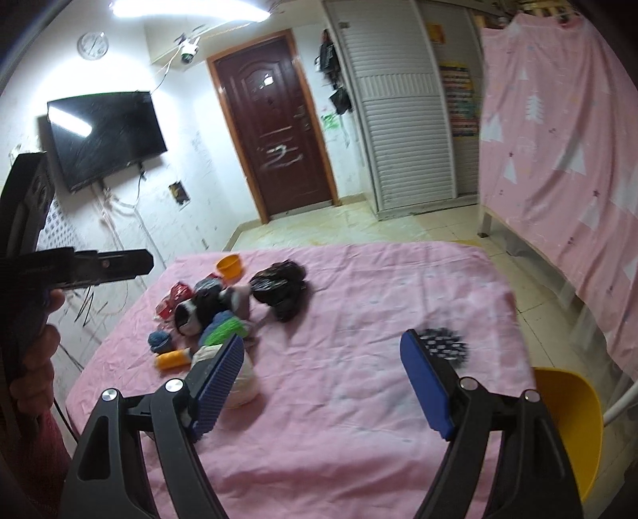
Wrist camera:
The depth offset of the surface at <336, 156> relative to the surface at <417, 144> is 0.63 meters.
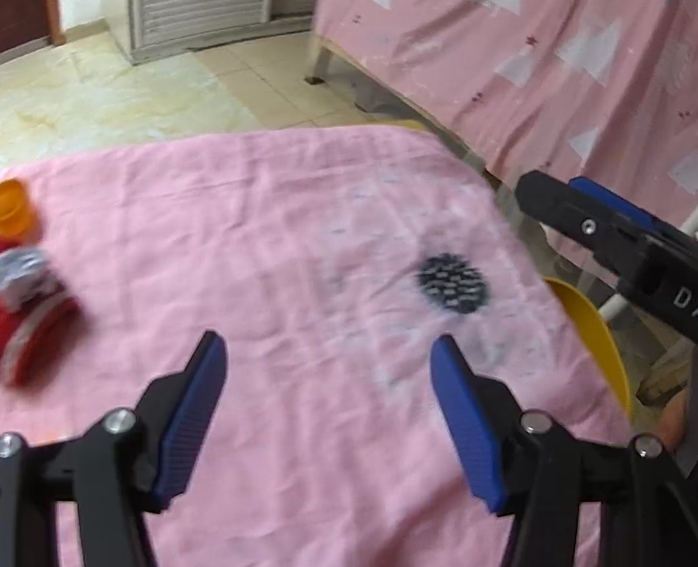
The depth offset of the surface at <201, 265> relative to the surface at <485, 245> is -0.06 meters.
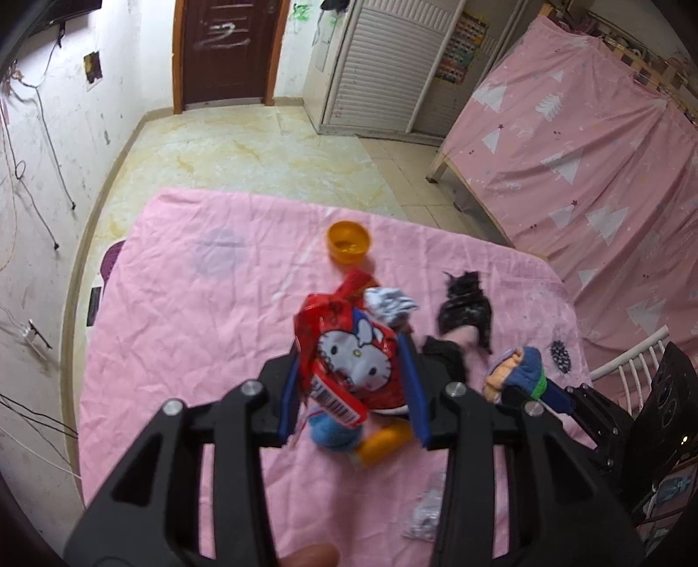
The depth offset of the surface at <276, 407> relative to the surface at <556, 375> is -0.17 meters.
